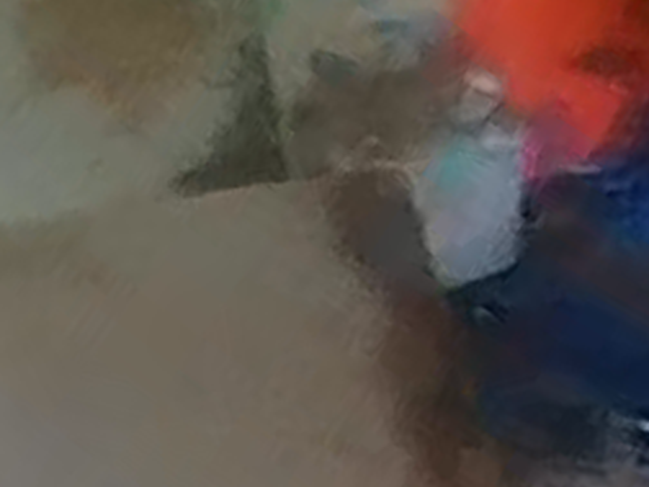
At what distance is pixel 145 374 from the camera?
2.318ft

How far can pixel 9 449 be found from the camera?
69.2 cm

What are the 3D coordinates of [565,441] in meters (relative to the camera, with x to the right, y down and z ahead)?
(0.250, 0.206, 1.577)

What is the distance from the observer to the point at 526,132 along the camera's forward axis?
1.69 m

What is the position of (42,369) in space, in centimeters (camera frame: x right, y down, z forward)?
(-13.3, 6.0, 71.5)

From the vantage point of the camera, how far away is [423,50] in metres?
1.64

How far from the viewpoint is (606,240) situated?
174.9cm

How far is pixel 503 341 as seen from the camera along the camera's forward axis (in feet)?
5.73

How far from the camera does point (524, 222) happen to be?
1.75m

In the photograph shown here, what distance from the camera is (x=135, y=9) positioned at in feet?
6.92

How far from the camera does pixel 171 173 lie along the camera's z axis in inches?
76.71

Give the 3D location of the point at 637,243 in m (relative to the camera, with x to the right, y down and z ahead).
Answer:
(0.359, 0.000, 1.739)

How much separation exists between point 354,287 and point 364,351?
5.3 centimetres
